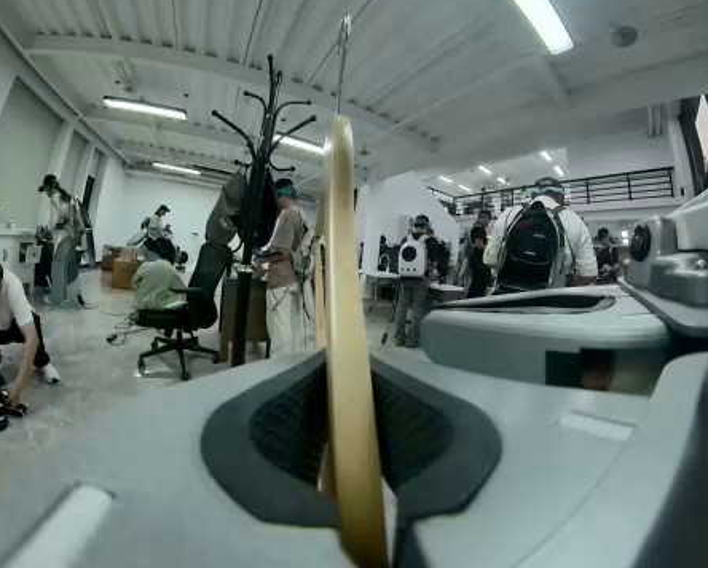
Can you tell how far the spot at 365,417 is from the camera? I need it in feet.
About 0.3 ft
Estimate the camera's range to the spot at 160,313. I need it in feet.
About 5.2 ft
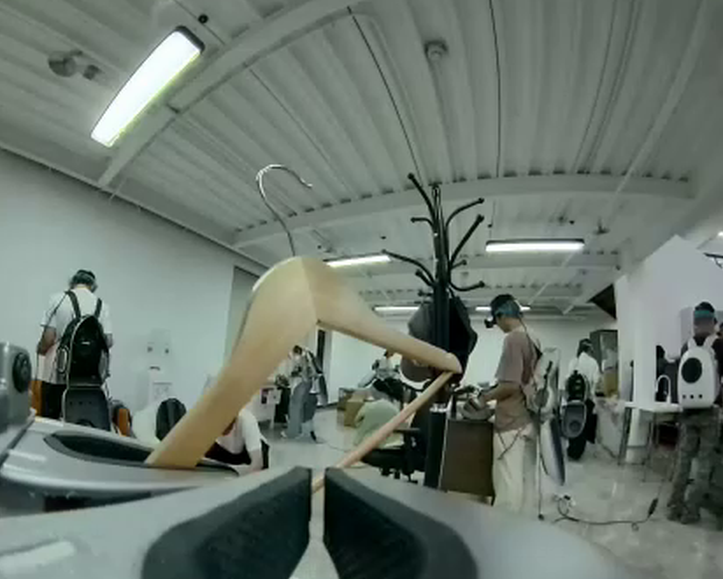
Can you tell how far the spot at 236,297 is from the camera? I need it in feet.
About 12.7 ft
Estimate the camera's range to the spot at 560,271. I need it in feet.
About 13.5 ft
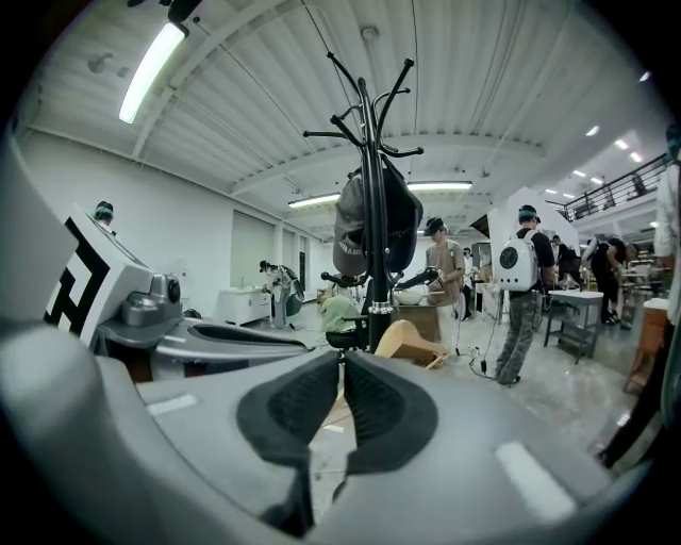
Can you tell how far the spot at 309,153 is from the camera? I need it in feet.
About 7.1 ft
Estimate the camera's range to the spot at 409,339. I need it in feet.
About 0.9 ft
